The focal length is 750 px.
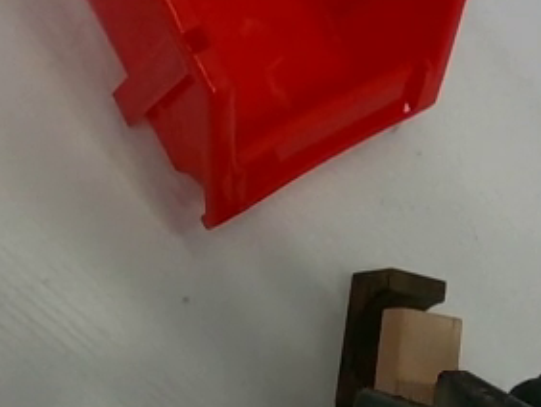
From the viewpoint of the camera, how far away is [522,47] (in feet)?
1.324

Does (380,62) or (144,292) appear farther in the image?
(380,62)

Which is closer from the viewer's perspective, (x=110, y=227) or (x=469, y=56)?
(x=110, y=227)

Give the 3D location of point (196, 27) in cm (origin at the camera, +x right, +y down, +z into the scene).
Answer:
(-2.3, -5.3, 23.5)

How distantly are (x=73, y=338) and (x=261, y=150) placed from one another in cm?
9.8

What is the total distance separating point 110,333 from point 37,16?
0.404 feet

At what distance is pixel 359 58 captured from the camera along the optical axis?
33.8cm

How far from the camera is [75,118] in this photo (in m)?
0.290

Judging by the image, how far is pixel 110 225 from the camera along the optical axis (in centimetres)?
28.8

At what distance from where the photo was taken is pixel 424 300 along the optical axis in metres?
0.319

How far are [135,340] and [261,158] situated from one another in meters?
0.085

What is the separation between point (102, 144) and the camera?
293mm

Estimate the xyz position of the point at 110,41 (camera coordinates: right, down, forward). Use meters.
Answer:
(-0.063, -0.062, 0.299)

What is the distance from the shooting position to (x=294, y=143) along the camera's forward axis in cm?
28.5

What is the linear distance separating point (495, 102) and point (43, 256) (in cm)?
23.9

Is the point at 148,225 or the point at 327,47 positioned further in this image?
the point at 327,47

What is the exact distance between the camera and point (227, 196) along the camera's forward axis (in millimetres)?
276
